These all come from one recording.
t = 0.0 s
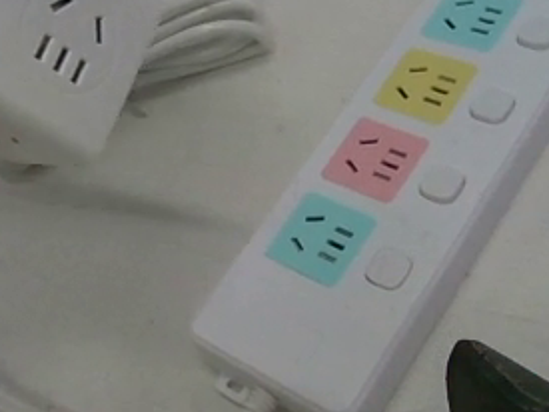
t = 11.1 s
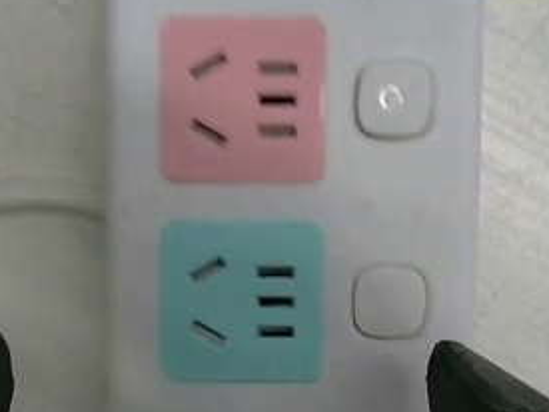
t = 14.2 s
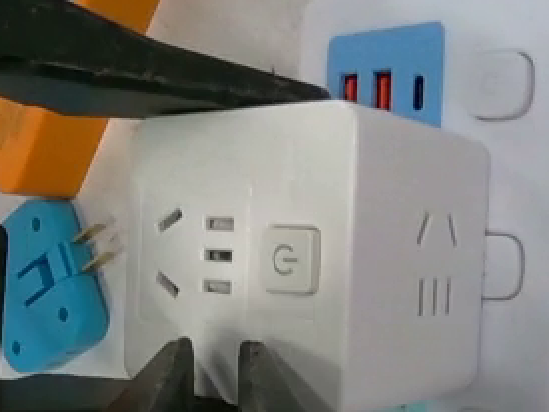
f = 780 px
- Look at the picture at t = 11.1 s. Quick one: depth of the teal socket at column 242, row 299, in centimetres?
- I'd estimate 16.4cm.
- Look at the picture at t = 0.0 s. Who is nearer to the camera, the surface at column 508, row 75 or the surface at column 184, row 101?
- Closer: the surface at column 508, row 75
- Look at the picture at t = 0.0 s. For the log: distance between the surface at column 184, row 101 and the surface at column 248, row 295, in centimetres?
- Roughly 14.8cm in a straight line.
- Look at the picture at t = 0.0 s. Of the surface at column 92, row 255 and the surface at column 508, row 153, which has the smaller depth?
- I'd say the surface at column 508, row 153.
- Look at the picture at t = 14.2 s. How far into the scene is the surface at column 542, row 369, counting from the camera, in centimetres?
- I'd estimate 17.4cm.
